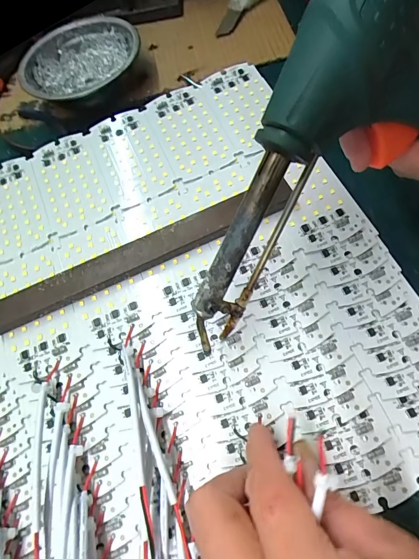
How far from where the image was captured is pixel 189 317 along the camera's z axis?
0.229 meters

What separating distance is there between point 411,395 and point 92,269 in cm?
20.8

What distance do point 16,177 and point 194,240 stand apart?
0.531 ft

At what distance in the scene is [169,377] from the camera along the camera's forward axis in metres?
0.222

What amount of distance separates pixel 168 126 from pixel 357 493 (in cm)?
27.7

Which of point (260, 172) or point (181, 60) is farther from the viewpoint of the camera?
point (181, 60)

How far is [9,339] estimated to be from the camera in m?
0.236

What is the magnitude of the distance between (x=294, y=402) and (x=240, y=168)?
0.166 m

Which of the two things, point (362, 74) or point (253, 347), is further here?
point (253, 347)

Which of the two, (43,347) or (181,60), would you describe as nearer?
(43,347)

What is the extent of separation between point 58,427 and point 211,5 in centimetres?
48.4

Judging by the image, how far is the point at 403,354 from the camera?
213mm

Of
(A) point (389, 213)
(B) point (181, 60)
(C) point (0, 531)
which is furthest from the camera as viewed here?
(B) point (181, 60)

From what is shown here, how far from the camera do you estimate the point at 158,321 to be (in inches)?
9.06

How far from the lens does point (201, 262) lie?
241 millimetres

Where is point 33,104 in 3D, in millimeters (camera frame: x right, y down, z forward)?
(-193, -192, 396)

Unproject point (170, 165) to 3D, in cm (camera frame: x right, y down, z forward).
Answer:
(-2.9, -8.6, 27.1)

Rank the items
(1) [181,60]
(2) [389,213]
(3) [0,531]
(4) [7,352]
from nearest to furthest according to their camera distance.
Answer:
(3) [0,531] < (4) [7,352] < (2) [389,213] < (1) [181,60]

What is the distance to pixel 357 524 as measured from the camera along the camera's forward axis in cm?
14.3

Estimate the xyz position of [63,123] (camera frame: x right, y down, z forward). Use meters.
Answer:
(-0.153, -0.163, 0.375)

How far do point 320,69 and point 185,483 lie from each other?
0.216 meters

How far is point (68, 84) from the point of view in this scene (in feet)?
1.281

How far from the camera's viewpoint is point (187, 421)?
0.213 metres
